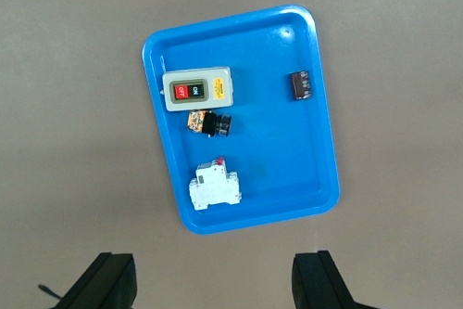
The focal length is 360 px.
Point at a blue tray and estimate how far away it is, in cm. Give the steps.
Location: (278, 145)
Edge pixels: (224, 18), (264, 223)
Size in the image = √((264 − 224)² + (223 − 18)²) = 209 px
True size ≈ 32.8 cm
Depth = focal length × true size / size in the image = 360 × 32.8 / 209 = 56.5 cm
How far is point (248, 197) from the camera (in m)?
0.61
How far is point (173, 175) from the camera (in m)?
0.57
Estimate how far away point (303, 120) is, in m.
0.58
